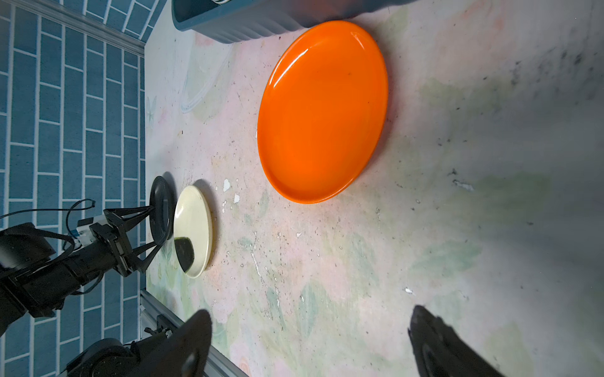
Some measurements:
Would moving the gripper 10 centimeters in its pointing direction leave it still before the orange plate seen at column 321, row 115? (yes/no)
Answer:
yes
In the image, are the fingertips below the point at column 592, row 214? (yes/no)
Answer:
yes
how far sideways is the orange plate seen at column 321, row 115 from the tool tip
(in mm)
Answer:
right: 17 millimeters
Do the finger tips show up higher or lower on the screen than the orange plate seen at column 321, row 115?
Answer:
lower
